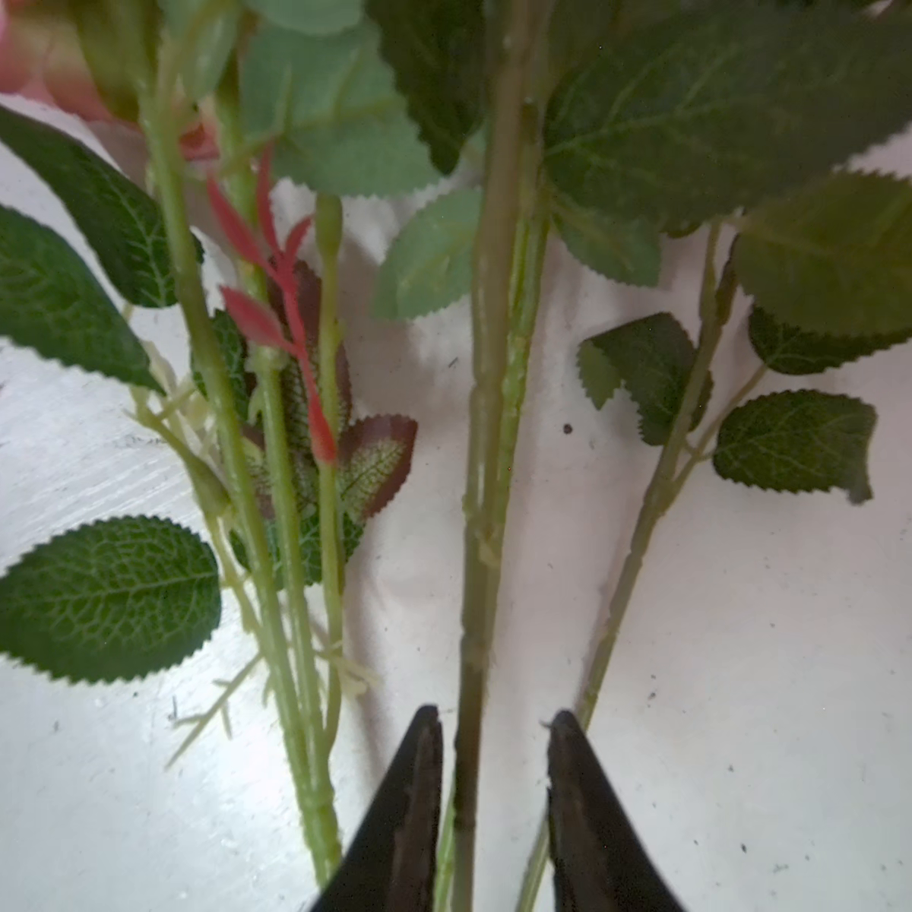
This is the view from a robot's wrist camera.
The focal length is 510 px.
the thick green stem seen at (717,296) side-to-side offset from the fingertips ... Right: 5.6 cm
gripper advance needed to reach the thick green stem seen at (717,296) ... 6.5 cm
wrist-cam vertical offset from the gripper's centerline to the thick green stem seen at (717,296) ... Up: 6.3 cm
